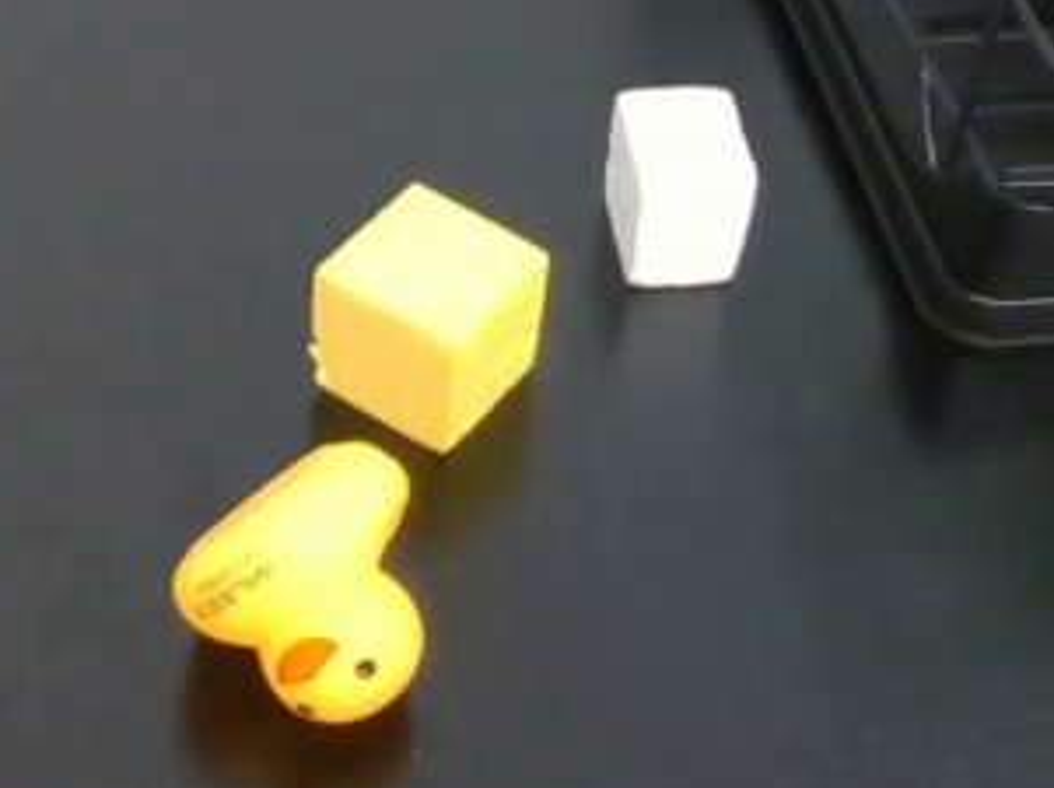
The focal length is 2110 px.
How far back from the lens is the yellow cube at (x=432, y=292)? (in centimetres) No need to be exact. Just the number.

45

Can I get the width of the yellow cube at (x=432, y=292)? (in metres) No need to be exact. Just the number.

0.05

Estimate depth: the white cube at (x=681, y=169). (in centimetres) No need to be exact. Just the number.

50

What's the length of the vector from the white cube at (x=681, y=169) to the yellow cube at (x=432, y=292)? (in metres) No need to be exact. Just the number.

0.08

